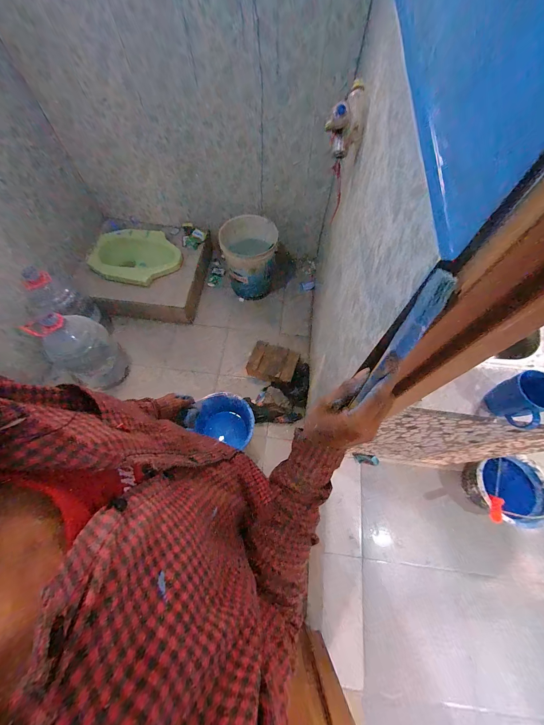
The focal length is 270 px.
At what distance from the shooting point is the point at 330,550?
118.7 centimetres

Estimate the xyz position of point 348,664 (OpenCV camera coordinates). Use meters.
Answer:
(0.273, 1.079, 0.972)

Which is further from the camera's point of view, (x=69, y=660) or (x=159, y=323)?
(x=159, y=323)

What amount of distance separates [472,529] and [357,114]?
5.222 feet

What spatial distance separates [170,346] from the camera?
1.489 meters

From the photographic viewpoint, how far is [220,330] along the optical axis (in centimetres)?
157.3

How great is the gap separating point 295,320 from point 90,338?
101.3cm

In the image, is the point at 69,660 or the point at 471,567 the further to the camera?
the point at 471,567

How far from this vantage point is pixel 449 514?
1232 mm

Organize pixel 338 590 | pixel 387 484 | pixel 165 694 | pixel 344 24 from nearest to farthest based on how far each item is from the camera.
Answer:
pixel 165 694 < pixel 344 24 < pixel 338 590 < pixel 387 484

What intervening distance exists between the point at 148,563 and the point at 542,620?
6.145 feet

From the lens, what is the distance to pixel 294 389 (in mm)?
1322

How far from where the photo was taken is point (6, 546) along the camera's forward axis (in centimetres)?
12.7

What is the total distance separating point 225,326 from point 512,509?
1533 mm

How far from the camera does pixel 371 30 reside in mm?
644

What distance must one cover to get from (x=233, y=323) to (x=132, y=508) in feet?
4.751

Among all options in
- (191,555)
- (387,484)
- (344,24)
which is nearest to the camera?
(191,555)

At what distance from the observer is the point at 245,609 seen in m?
0.204

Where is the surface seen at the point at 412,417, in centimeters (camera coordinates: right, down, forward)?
(36.6, 14.3, 70.7)

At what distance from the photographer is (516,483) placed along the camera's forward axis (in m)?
1.123

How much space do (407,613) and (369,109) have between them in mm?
1674

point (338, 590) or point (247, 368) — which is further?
point (247, 368)

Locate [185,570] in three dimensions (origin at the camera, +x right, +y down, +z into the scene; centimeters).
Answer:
(-5.9, 14.2, 18.6)
